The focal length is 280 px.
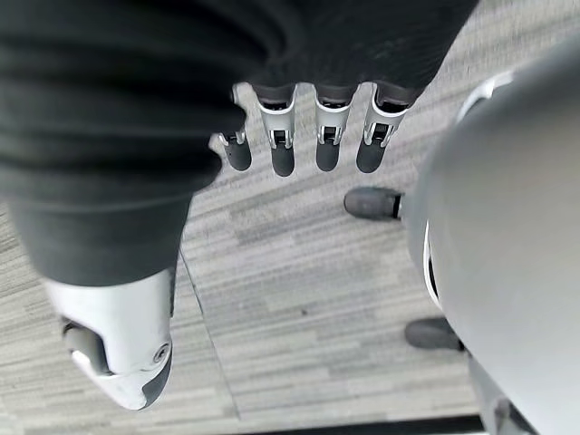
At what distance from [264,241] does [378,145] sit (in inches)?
17.24

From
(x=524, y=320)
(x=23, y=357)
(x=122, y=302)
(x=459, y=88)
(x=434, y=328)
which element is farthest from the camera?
(x=23, y=357)

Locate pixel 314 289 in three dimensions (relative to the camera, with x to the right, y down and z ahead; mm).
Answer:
(81, 120, 591)

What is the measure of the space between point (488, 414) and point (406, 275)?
0.351 meters

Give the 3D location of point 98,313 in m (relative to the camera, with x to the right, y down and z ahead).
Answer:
(-0.058, 0.026, 0.093)

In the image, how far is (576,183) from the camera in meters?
0.101

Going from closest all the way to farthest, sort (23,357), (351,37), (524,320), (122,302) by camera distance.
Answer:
(351,37), (122,302), (524,320), (23,357)

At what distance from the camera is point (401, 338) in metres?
0.566

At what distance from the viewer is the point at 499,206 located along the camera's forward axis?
125mm

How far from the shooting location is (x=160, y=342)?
0.432 ft

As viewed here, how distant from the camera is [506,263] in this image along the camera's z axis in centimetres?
12.3

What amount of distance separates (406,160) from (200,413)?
2.456 ft

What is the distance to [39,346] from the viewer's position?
825 millimetres

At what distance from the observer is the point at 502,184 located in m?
0.123

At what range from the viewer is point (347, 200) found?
544mm

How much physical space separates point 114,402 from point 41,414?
318 mm

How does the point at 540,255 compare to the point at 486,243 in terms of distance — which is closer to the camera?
the point at 540,255

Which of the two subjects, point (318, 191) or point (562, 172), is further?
point (318, 191)

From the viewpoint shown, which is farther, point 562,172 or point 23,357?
point 23,357

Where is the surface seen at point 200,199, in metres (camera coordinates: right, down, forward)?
(-0.162, -0.068, 0.616)

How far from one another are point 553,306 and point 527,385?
0.139 ft

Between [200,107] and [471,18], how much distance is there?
597mm

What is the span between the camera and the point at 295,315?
611mm
